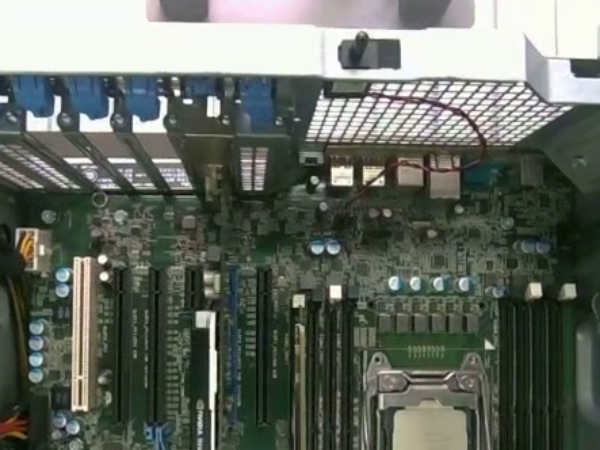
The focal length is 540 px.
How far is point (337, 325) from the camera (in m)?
0.313
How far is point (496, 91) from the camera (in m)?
0.213
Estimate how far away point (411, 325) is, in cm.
31.5
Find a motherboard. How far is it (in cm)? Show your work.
Position in the image: (370, 339)
Opposite edges: (32, 386), (572, 364)
Apparent size = sqrt((572 - 32)^2 + (386 - 364)^2) = 540 px
Physical size ≈ 31.7 cm
Depth = focal length * physical size / apparent size = 540 * 31.7 / 540 = 31.7 cm
